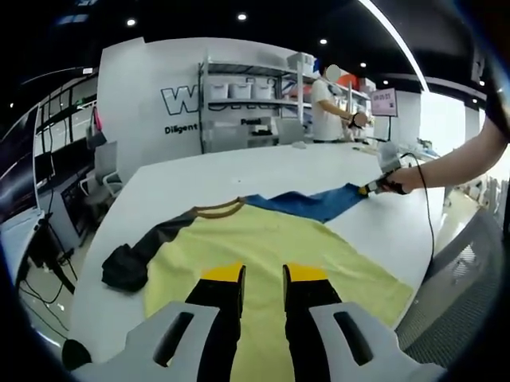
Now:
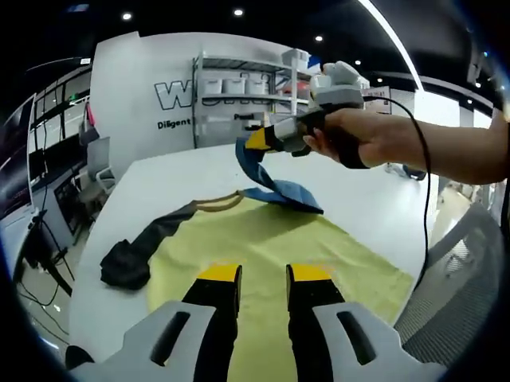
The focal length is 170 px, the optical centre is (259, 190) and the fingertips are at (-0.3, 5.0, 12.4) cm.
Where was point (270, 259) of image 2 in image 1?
[268, 267]
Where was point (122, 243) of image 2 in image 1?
[123, 247]
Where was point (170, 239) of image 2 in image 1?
[169, 245]
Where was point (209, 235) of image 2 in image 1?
[207, 241]
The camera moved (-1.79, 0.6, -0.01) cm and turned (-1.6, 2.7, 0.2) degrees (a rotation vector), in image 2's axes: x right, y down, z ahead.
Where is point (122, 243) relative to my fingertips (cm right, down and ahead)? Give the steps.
In image 1: (123, 247)
Lens distortion: too large to triangulate
Depth by eye ≈ 21.2 cm
Right of the camera ≈ -23.8 cm
Down from the camera ≈ 9.3 cm
Offset = (right, down, depth) − fingertips = (-23.8, 9.3, 21.2) − (-0.3, 5.0, 12.4) = (-23.5, 4.3, 8.8) cm
Would closing now pinch that exact spot? no
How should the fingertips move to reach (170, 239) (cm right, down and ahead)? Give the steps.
In image 1: (169, 245)
Lens distortion: too large to triangulate
Depth by eye ≈ 26.1 cm
Right of the camera ≈ -15.7 cm
Down from the camera ≈ 8.7 cm
Offset = (right, down, depth) − fingertips = (-15.7, 8.7, 26.1) − (-0.3, 5.0, 12.4) = (-15.4, 3.7, 13.7) cm
Would closing now pinch that exact spot? no
